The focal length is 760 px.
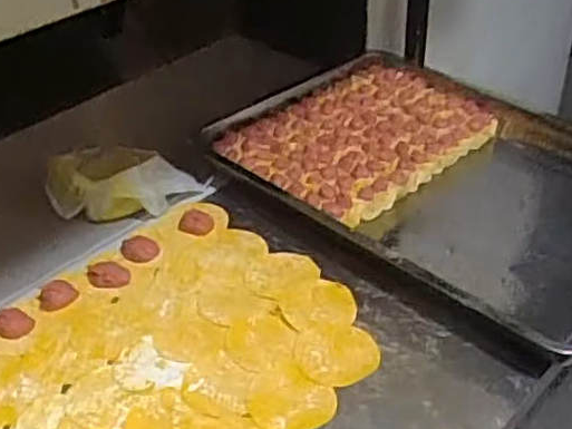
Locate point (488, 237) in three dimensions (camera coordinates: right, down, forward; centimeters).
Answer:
(24.3, 2.8, 90.1)

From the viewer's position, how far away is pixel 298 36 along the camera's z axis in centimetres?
124.9

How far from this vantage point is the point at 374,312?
79.7 cm

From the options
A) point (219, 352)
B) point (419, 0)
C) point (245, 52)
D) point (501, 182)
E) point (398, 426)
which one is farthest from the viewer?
point (419, 0)

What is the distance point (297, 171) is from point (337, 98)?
18.7 cm

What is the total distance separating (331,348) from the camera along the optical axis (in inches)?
29.67

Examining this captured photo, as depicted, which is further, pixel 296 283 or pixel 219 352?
pixel 296 283

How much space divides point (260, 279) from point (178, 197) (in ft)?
0.594

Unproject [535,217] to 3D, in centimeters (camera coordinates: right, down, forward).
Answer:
(30.7, 0.4, 92.3)

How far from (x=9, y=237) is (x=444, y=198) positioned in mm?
642

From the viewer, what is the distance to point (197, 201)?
97.4 centimetres

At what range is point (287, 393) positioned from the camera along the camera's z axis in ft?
2.349

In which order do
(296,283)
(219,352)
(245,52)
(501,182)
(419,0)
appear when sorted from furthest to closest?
(419,0), (245,52), (501,182), (296,283), (219,352)

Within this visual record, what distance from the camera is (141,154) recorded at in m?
0.991

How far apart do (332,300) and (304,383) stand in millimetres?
127

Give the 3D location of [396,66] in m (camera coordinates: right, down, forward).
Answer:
(0.168, -0.225, 1.167)

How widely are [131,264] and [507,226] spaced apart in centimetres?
44.9

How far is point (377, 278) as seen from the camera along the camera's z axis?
0.826 metres

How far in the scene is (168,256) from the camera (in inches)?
34.76

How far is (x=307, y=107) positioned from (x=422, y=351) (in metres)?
0.457

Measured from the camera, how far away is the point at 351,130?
3.413ft

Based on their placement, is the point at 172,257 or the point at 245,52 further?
the point at 245,52

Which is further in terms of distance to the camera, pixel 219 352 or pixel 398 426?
pixel 219 352
